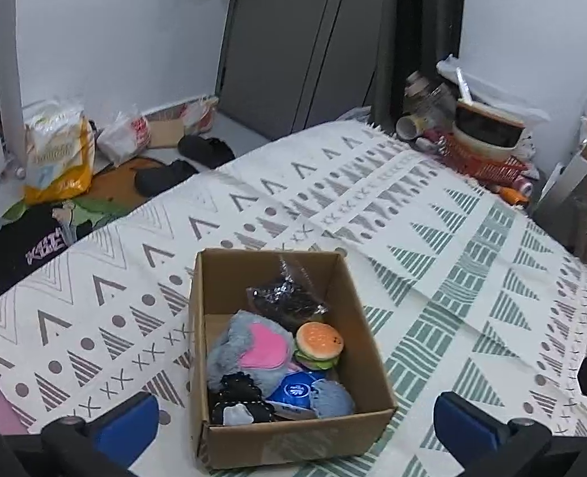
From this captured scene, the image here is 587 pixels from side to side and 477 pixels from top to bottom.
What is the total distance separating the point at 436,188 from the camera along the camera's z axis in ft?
2.55

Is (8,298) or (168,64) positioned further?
(168,64)

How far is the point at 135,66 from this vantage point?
1390 mm

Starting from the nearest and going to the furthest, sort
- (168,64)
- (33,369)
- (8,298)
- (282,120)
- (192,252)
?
(33,369) → (8,298) → (192,252) → (168,64) → (282,120)

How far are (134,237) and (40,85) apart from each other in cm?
96.9

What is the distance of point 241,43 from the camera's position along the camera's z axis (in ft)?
5.42

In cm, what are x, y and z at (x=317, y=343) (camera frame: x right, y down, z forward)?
(2.4, 10.2, 40.3)

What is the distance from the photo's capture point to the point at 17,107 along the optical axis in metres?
1.12

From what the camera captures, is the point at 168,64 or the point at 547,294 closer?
the point at 547,294

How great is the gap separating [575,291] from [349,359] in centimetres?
51.7

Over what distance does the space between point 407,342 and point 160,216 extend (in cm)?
37.0

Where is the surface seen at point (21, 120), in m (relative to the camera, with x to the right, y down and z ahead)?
(-0.843, -0.398, 1.091)

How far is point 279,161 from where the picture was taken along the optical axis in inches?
29.02

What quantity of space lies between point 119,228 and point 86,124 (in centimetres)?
83.9

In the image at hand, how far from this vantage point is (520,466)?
65 mm

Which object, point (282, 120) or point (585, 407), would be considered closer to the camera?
point (585, 407)

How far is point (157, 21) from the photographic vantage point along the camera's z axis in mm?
1350

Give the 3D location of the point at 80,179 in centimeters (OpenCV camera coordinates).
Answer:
(-67.2, -20.3, 121.6)

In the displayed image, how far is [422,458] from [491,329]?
0.23 metres

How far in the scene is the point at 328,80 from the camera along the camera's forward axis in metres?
1.49

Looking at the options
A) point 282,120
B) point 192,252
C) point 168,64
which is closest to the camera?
point 192,252

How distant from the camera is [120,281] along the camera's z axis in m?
0.48

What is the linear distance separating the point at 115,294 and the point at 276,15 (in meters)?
1.40
